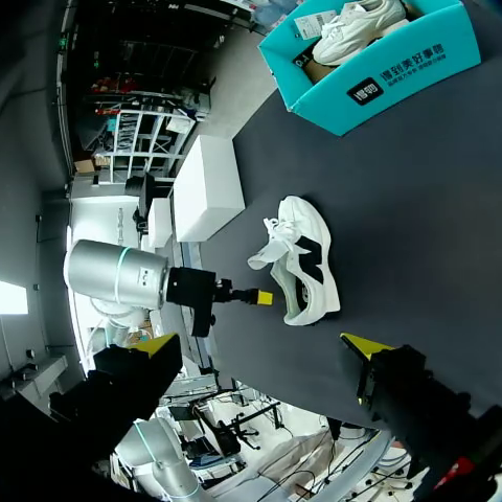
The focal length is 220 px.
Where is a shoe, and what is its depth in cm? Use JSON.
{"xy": [300, 235], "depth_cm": 45.6}
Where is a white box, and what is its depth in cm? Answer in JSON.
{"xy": [207, 188], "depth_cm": 65.1}
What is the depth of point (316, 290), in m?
0.42
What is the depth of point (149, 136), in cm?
341.2
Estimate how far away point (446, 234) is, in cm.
26.2
